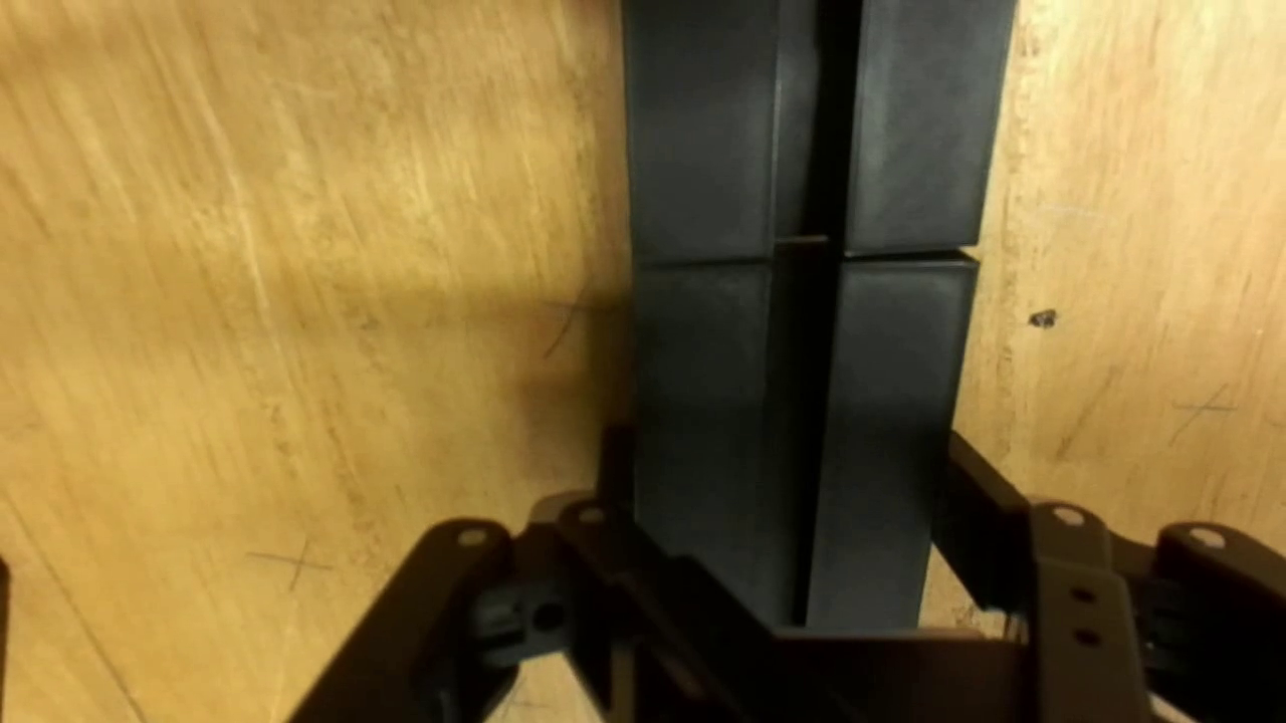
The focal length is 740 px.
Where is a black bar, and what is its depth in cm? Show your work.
Position in the image: (889, 402)
Opposite edges: (824, 436), (944, 449)
Span in pixels = √((944 - 824)² + (449 - 436)²) = 121 px
Actual span ≈ 2.4 cm
Depth = focal length · actual span / span in pixels = 740 · 2.4 / 121 = 14.7 cm
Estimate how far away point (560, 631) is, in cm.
11.8
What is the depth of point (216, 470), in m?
0.161
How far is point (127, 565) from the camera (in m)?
0.169
